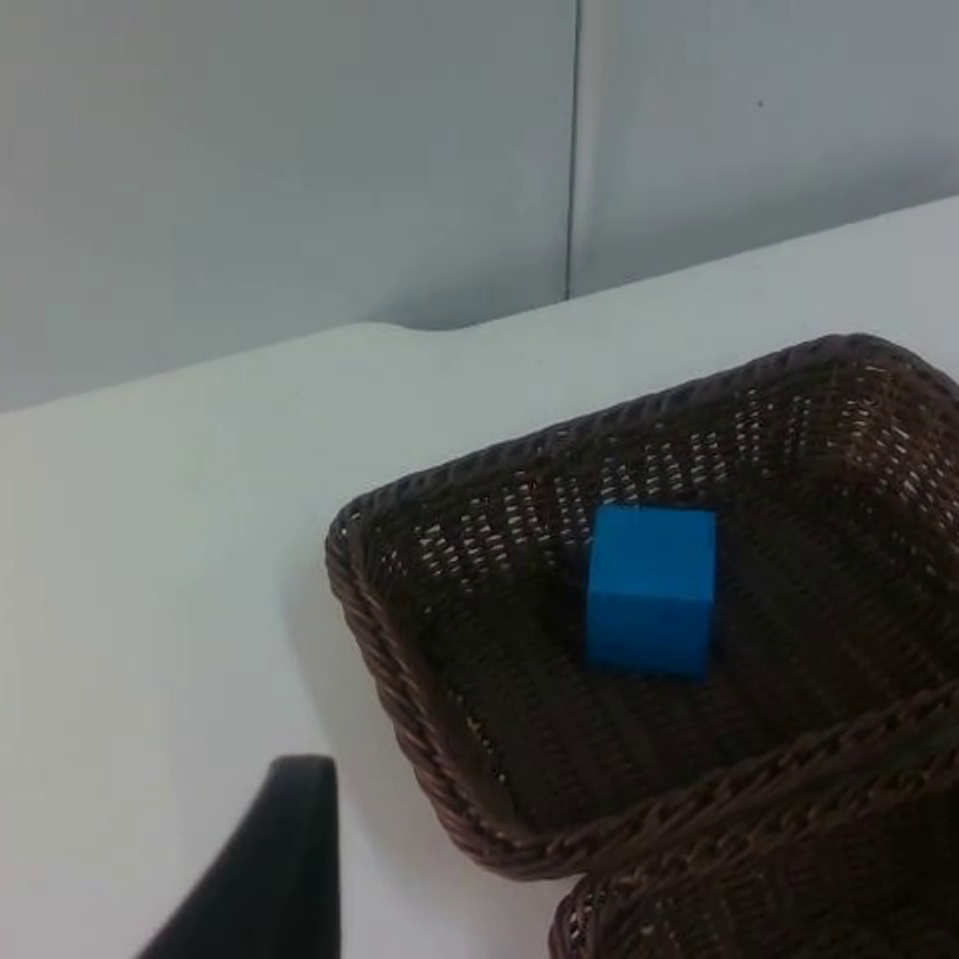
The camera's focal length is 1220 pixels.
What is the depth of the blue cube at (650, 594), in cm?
51.5
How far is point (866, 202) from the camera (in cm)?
77.4
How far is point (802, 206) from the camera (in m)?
0.761
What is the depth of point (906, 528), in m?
0.562
